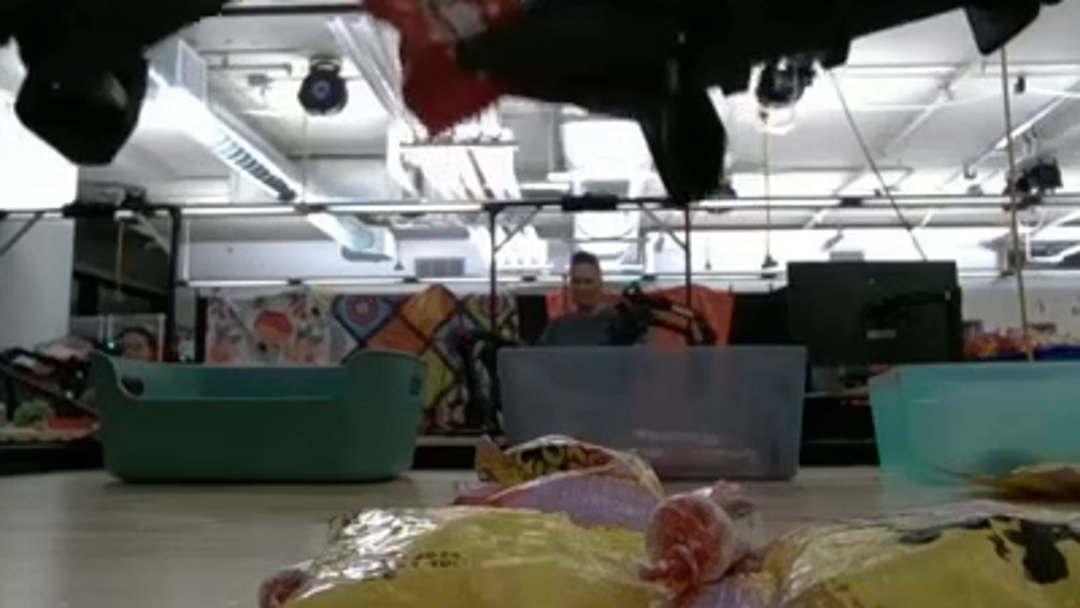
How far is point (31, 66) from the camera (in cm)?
35.4
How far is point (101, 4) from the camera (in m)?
0.35
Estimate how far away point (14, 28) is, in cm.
34.5
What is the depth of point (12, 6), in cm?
34.4
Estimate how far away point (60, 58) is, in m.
0.34
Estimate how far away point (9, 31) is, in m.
0.34
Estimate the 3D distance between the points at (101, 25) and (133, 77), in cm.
8.2
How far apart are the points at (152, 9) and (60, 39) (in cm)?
3.9
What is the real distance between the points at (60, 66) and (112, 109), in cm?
6.5
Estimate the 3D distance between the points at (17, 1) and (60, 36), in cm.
3.1
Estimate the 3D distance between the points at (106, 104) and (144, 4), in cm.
8.0
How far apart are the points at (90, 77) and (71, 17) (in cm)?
2.3
